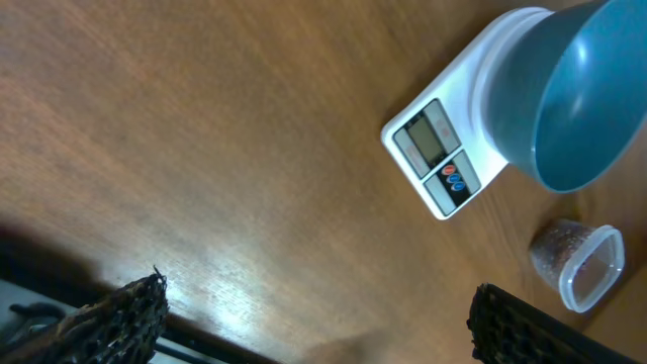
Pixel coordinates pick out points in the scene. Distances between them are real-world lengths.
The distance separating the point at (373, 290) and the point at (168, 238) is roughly 248 millimetres.
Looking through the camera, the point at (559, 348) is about 64 millimetres away.
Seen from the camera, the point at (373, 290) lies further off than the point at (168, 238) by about 137 millimetres.
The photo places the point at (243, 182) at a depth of 276 millimetres.
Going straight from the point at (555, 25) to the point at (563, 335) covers 277 millimetres.
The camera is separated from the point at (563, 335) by 65 millimetres.
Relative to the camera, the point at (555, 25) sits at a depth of 254 millimetres.
